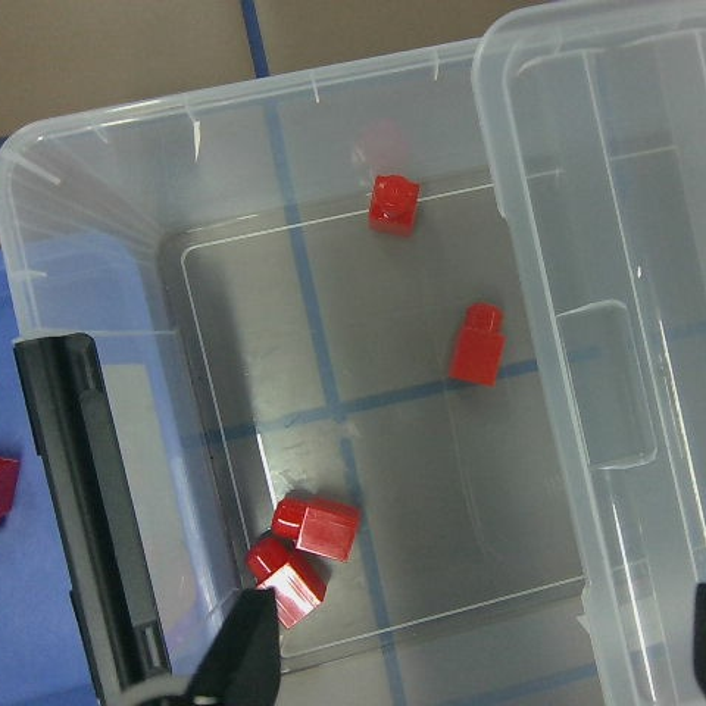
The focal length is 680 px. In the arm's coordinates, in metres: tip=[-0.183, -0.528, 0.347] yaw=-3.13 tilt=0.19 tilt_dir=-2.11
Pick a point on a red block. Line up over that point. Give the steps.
Red block: at (322, 525)
Spot straight below the gripper: (404, 457)
Gap right in the picture ≈ -0.056 m
Gap up in the picture ≈ -0.040 m
Picture right, in the arm's axes = (cos(yaw), sin(yaw)) = (cos(-3.13), sin(-3.13)) = (-1.000, -0.012)
Picture up, in the arm's axes = (-sin(yaw), cos(yaw)) = (0.012, -1.000)
Move = gap right · picture right + gap up · picture up = -0.056 · (-1.000, -0.012) + (-0.040) · (0.012, -1.000) = (0.056, 0.041) m
Target = tip + move = (-0.183, -0.528) + (0.056, 0.041) = (-0.127, -0.487) m
Length of the move = √(0.056² + 0.041²) = 0.069 m
Lined up to begin with (within 0.02 m)? 0.069 ≥ 0.02, so no
